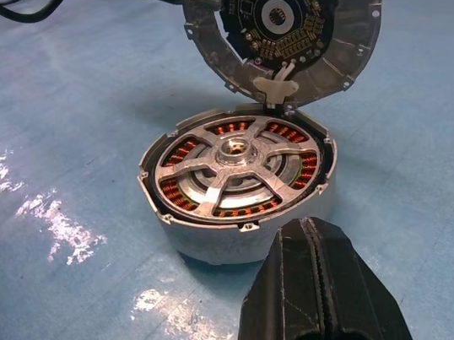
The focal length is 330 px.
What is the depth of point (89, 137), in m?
0.263
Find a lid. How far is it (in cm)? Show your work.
Pixel: (297, 47)
Opposite edges: (198, 49), (372, 49)
Apparent span = 372 - 198 = 174 px
Actual span ≈ 9.5 cm
Depth = focal length · actual span / apparent span = 330 · 9.5 / 174 = 18.0 cm
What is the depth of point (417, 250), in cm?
16.6
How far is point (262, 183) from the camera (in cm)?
16.2
